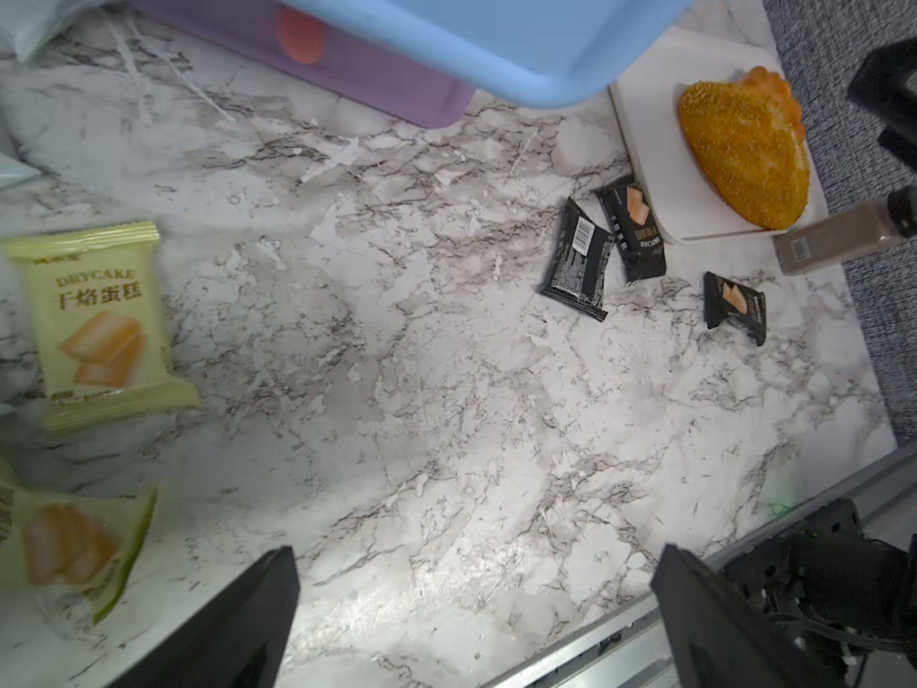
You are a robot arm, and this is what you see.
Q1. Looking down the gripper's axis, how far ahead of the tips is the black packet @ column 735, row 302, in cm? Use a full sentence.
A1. The approach-axis offset between the TCP and the black packet @ column 735, row 302 is 26.5cm.

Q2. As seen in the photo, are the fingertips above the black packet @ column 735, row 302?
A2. No.

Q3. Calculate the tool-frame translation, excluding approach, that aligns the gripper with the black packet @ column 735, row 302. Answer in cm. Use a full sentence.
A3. Aligning the claw with the black packet @ column 735, row 302 in the end effector's frame takes 23.9cm right and 3.2cm down.

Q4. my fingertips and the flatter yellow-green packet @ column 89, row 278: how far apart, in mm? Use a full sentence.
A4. The separation between the fingertips and the flatter yellow-green packet @ column 89, row 278 measures 201mm.

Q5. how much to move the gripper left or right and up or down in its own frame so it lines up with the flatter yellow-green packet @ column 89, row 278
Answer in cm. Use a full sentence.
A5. To line the gripper up with the flatter yellow-green packet @ column 89, row 278 in its own frame, it should move 16.8cm left and 3.8cm up.

